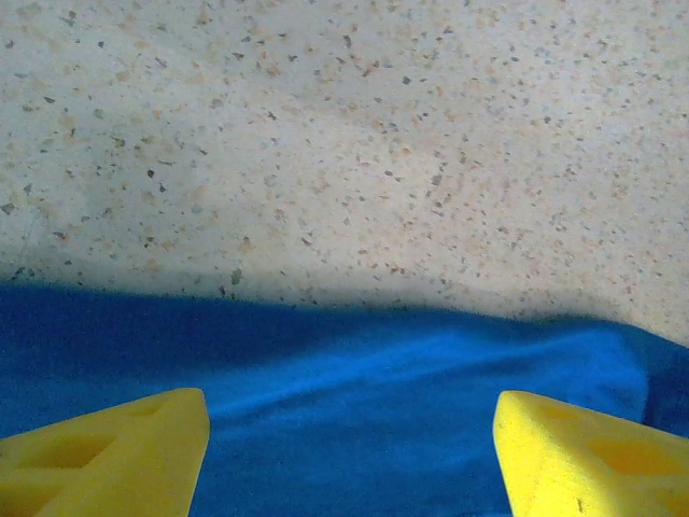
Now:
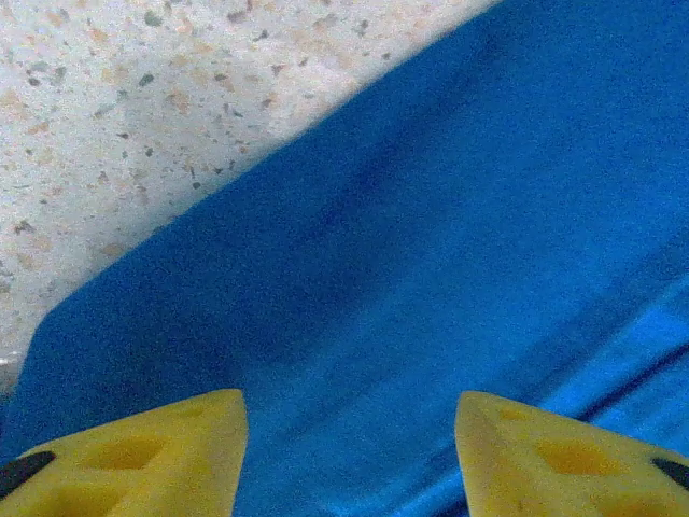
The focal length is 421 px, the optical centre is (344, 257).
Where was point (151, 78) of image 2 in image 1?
out of view
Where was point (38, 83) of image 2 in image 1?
out of view
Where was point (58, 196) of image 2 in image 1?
out of view
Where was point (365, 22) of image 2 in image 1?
[71, 12]
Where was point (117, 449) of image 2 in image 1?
on the gripper
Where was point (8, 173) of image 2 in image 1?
out of view
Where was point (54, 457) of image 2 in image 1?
on the gripper
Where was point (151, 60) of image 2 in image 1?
out of view
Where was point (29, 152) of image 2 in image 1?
out of view
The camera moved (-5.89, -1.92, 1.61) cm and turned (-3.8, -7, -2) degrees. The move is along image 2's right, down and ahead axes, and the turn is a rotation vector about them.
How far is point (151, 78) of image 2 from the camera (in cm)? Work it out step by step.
Same point in image 1: out of view, so can't triangulate
Depth by eye ≈ 8.4 cm
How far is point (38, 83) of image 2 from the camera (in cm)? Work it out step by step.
Same point in image 1: out of view, so can't triangulate
Depth by eye ≈ 7.9 cm
